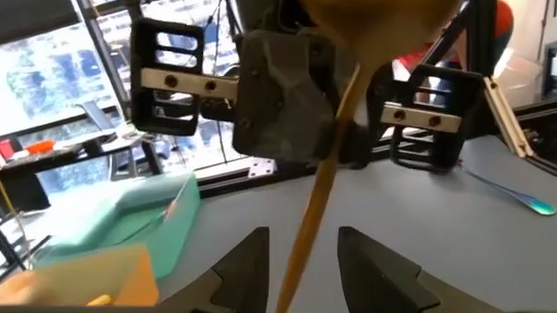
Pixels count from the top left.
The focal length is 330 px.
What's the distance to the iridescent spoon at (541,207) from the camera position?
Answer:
15.5 in.
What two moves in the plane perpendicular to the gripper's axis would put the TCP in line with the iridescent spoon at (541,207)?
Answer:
Right by 12.3 in, down by 4.2 in.
